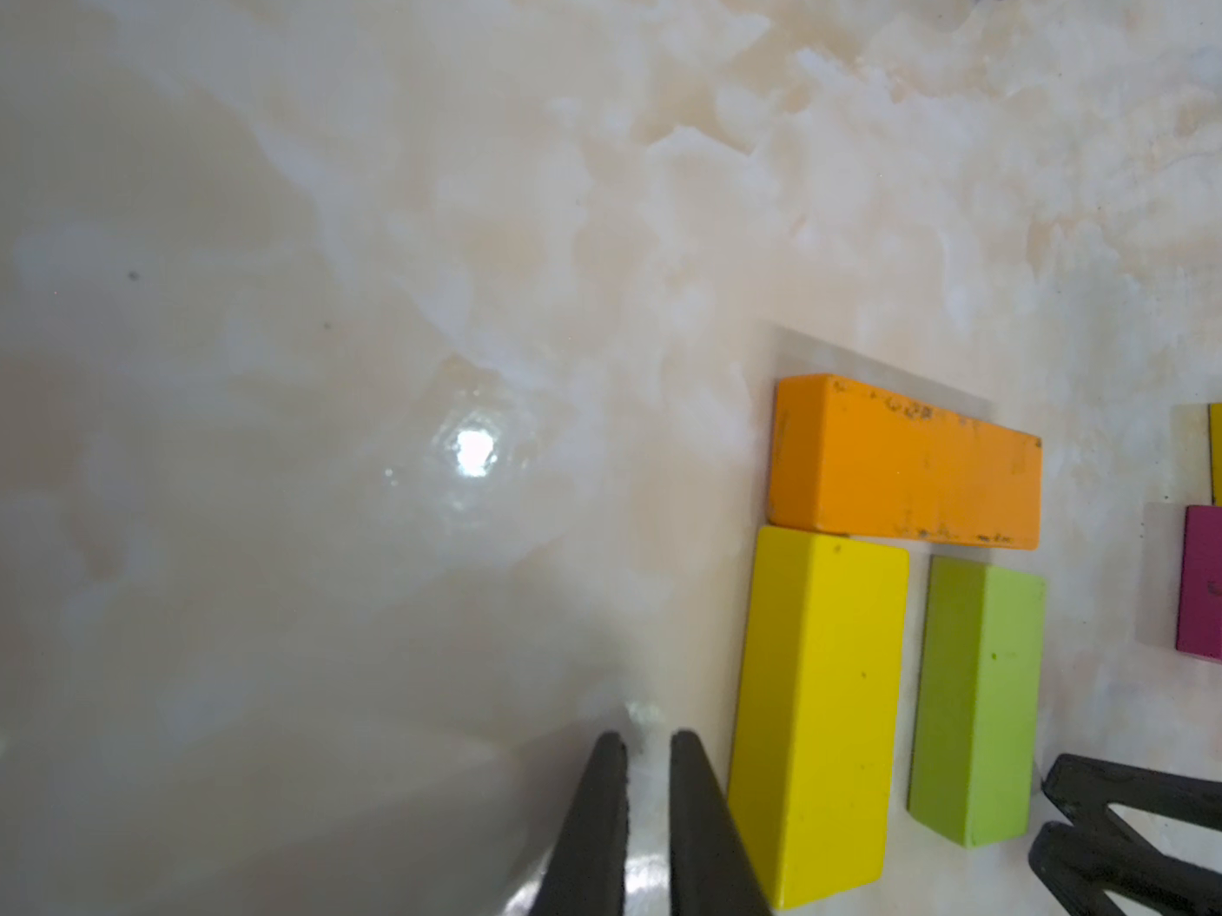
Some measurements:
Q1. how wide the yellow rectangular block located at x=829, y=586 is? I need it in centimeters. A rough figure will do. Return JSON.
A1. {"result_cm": 3}

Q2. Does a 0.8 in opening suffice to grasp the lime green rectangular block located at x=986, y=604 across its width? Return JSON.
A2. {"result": false}

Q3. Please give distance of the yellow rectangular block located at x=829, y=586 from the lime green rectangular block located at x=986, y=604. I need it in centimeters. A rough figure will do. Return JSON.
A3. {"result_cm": 6}

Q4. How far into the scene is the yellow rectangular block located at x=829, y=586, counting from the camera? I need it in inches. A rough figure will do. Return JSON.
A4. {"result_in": 4}

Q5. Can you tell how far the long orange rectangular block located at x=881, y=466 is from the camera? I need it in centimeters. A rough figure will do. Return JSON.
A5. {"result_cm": 12}

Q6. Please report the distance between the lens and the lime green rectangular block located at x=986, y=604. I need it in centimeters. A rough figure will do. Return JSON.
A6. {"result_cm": 14}

